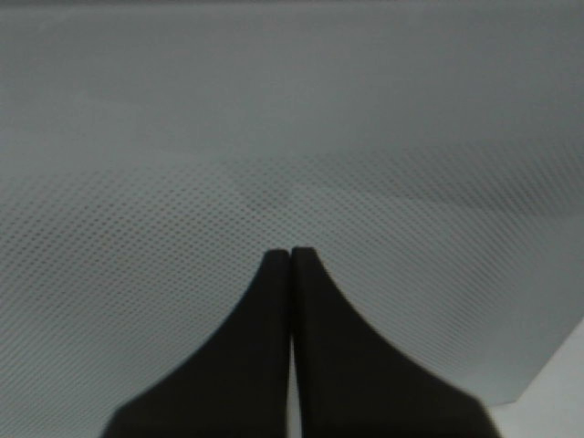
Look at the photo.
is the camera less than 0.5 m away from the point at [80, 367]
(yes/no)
Yes.

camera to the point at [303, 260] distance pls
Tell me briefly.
Depth: 0.110 m.

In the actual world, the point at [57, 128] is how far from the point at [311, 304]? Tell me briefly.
Roughly 0.145 m in a straight line.

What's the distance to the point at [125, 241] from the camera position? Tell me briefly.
I'd say 0.217 m.

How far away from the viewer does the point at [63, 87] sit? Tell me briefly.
0.177 m from the camera.

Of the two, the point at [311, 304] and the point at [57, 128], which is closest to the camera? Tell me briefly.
Closer: the point at [311, 304]

